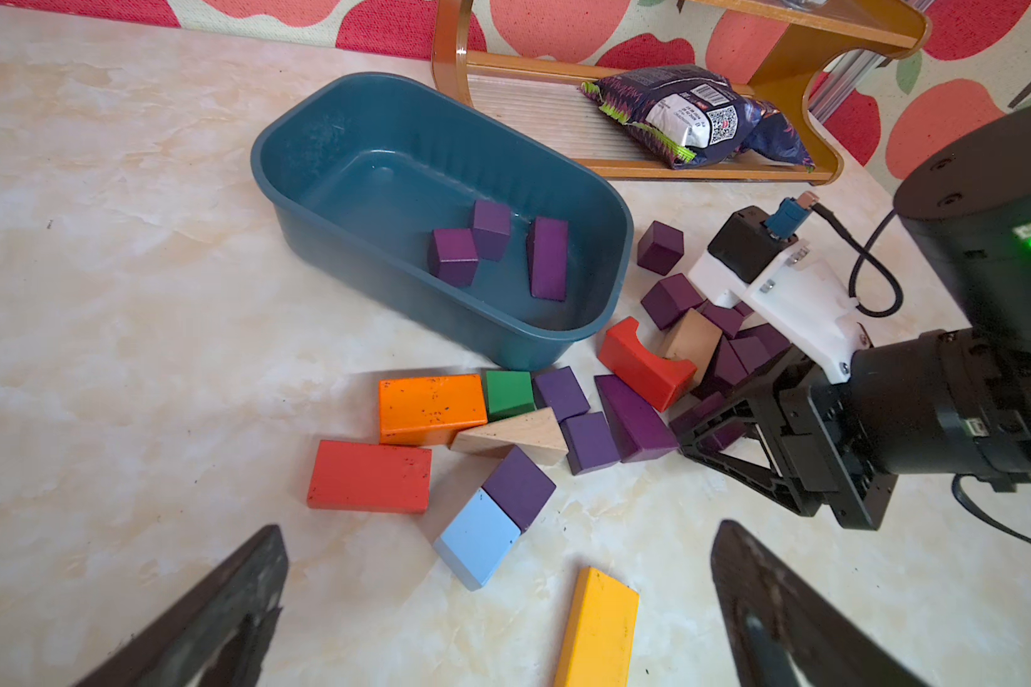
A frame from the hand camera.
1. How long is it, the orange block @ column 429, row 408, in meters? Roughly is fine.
0.06 m
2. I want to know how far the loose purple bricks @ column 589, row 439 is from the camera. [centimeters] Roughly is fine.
26 cm
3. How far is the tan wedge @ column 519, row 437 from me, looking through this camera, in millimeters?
236 mm
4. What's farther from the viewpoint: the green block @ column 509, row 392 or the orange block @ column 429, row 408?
The green block
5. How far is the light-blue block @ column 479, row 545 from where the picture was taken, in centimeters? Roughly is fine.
20 cm
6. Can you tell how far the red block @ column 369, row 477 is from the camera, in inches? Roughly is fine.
9 in
